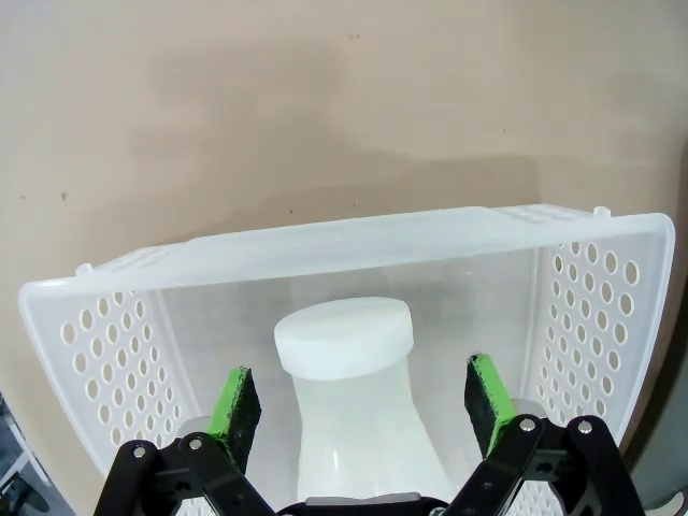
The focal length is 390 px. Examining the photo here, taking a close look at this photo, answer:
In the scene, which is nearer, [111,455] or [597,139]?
[111,455]

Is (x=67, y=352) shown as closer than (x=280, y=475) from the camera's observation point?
Yes

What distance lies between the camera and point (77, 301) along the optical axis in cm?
11.8

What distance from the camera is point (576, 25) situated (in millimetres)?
135

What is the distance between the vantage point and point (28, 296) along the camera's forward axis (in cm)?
9.4

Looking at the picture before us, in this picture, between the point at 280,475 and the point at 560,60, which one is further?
the point at 280,475

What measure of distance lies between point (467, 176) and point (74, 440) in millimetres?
300

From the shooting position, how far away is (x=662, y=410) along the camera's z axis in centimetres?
19.8

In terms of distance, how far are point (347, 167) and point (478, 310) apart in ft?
0.296

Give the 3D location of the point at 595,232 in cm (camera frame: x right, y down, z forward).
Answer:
(7.0, -0.9, 9.3)

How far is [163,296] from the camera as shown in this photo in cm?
17.2

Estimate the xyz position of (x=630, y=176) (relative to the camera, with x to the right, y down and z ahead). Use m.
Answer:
(0.146, -0.044, 0.158)

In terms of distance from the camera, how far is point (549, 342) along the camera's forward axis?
0.562 feet

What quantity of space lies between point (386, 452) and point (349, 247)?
0.302 ft

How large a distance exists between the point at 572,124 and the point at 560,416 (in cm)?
14.0

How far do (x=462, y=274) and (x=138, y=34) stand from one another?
0.181 meters

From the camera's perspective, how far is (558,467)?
0.282 feet

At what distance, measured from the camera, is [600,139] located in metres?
0.153

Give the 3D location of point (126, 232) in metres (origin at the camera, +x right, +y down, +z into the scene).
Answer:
(-0.102, -0.014, 0.164)

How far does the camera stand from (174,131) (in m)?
0.148

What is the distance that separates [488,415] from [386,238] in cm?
6.7

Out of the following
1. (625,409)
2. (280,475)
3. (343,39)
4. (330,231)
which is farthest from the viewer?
(280,475)

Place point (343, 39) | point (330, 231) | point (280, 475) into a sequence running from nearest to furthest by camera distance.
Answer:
1. point (330, 231)
2. point (343, 39)
3. point (280, 475)
